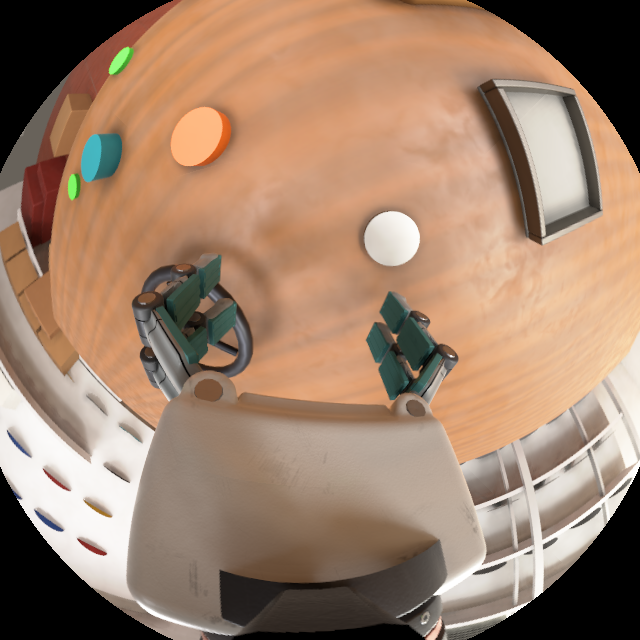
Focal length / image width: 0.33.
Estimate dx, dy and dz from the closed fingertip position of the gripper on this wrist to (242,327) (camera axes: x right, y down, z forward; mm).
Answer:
(-49, 18, 13)

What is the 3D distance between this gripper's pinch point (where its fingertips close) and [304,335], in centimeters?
7.6

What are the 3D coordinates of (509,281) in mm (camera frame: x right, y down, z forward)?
(194, -39, 153)

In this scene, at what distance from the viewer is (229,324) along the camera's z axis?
134mm

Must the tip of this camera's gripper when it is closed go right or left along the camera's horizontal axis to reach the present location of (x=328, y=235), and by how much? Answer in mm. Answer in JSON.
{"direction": "right", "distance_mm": 20}

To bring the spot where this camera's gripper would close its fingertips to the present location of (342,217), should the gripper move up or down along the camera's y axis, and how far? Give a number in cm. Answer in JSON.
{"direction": "up", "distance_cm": 6.5}

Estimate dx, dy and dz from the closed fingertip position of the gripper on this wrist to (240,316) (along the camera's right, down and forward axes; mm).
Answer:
(-49, 10, 10)

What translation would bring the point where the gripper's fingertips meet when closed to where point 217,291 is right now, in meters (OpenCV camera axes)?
(-0.063, -0.009, -0.003)

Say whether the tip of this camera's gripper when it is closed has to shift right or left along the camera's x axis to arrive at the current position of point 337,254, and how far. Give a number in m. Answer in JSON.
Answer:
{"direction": "right", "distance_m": 0.027}

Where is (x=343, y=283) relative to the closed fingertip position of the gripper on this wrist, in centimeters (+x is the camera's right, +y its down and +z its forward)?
(3.3, -1.9, 3.2)

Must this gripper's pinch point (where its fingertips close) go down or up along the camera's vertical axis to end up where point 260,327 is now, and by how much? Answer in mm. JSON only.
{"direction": "down", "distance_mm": 20}

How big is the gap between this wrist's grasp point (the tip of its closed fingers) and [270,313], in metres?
0.07

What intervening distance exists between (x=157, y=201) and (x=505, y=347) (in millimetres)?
433

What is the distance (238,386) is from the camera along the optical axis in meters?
0.29

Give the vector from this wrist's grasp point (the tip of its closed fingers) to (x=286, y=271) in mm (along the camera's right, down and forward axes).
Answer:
(-16, -29, 31)

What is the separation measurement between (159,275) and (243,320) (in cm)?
8.4

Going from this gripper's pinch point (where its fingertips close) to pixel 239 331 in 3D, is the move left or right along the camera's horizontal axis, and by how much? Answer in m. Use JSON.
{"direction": "left", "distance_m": 0.052}

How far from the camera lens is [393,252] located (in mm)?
153

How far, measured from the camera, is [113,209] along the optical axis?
0.462ft
